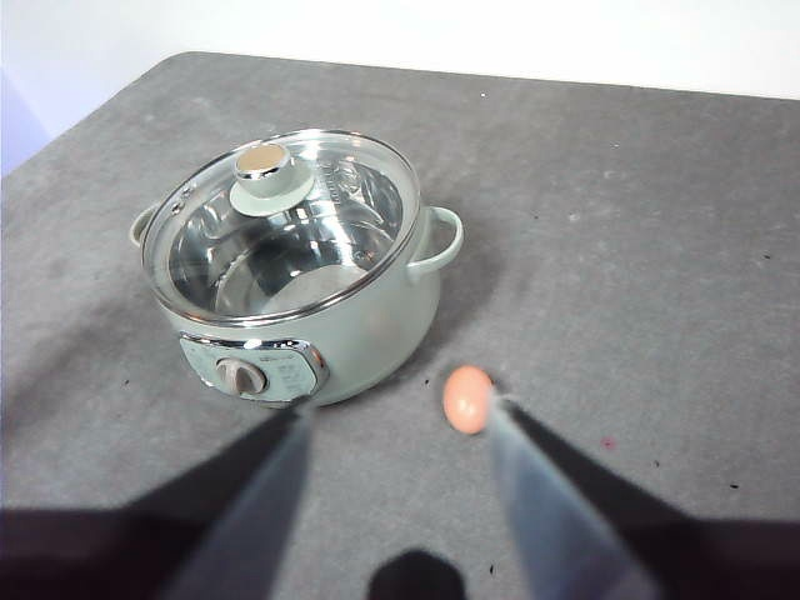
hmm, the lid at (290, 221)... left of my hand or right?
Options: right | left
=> left
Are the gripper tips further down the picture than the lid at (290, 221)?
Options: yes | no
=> yes
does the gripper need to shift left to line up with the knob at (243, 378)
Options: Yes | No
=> Yes
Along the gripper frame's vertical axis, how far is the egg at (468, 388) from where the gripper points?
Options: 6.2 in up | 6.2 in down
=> 6.2 in down
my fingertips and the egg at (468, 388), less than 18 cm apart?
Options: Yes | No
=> No
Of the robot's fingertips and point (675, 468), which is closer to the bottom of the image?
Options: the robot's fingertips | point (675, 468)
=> point (675, 468)
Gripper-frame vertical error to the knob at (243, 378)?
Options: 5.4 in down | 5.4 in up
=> 5.4 in down
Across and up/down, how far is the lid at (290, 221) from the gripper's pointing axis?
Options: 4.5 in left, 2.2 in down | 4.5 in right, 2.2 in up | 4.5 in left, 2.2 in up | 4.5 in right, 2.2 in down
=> 4.5 in left, 2.2 in down
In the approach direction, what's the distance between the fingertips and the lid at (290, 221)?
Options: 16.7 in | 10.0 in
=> 16.7 in
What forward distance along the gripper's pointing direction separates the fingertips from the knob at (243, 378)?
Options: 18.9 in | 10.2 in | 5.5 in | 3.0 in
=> 10.2 in
